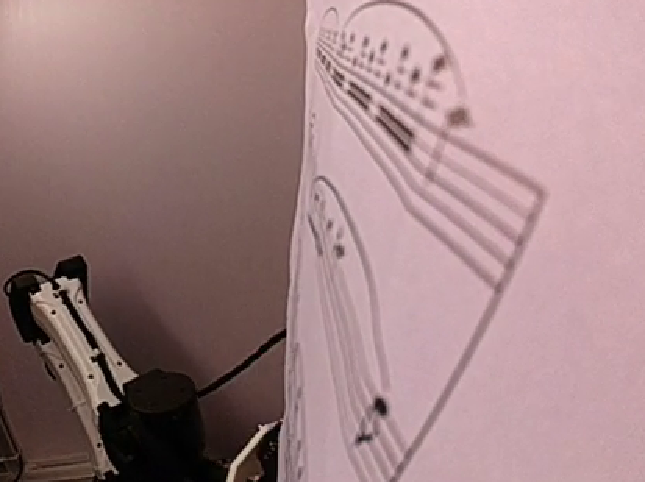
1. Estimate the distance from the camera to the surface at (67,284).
565 mm.
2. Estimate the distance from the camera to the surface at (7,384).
741 mm.
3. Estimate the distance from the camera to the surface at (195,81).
697 mm.
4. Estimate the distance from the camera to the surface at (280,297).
821 mm.
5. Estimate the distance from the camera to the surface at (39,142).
663 mm.
